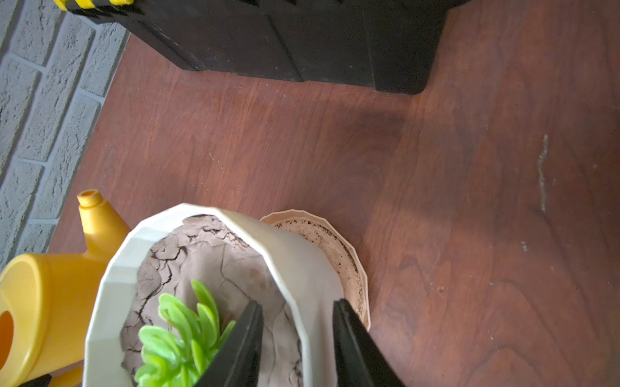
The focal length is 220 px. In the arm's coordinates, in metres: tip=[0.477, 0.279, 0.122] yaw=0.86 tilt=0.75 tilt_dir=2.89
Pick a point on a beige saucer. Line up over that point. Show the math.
Beige saucer: pixel (349, 255)
Spot straight below the gripper: (346, 275)
Offset right in the picture ≈ 0.003 m
Offset up in the picture ≈ 0.015 m
Picture right, in the arm's axes = (cos(yaw), sin(yaw)) = (cos(0.86), sin(0.86)) = (0.652, 0.758)
Picture up, in the arm's axes = (-sin(yaw), cos(yaw)) = (-0.758, 0.652)
Move = offset right · picture right + offset up · picture up = 0.003 · (0.652, 0.758) + 0.015 · (-0.758, 0.652) = (-0.009, 0.012) m
New position = tip + move = (0.477, 0.279) + (-0.009, 0.012) = (0.468, 0.291) m
Distance to move = √((-0.009)² + 0.012²) = 0.015 m
Already lined up (within 0.02 m)? 0.015 < 0.02, so yes
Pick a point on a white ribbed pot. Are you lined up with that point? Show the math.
White ribbed pot: pixel (110, 284)
Spot straight below the gripper: (346, 275)
Offset right in the picture ≈ -0.116 m
Offset up in the picture ≈ 0.003 m
Picture right, in the arm's axes = (cos(yaw), sin(yaw)) = (cos(0.86), sin(0.86)) = (0.652, 0.758)
Picture up, in the arm's axes = (-sin(yaw), cos(yaw)) = (-0.758, 0.652)
Move = offset right · picture right + offset up · picture up = -0.116 · (0.652, 0.758) + 0.003 · (-0.758, 0.652) = (-0.078, -0.086) m
New position = tip + move = (0.477, 0.279) + (-0.078, -0.086) = (0.399, 0.193) m
Distance to move = √((-0.078)² + (-0.086)²) = 0.116 m
Lined up (within 0.02 m)? 0.116 ≥ 0.02, so no
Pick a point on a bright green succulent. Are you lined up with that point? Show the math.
Bright green succulent: pixel (184, 333)
Spot straight below the gripper: (346, 275)
Offset right in the picture ≈ -0.053 m
Offset up in the picture ≈ -0.012 m
Picture right, in the arm's axes = (cos(yaw), sin(yaw)) = (cos(0.86), sin(0.86)) = (0.652, 0.758)
Picture up, in the arm's axes = (-sin(yaw), cos(yaw)) = (-0.758, 0.652)
Move = offset right · picture right + offset up · picture up = -0.053 · (0.652, 0.758) + (-0.012) · (-0.758, 0.652) = (-0.025, -0.048) m
New position = tip + move = (0.477, 0.279) + (-0.025, -0.048) = (0.452, 0.231) m
Distance to move = √((-0.025)² + (-0.048)²) = 0.054 m
Lined up (within 0.02 m)? 0.054 ≥ 0.02, so no
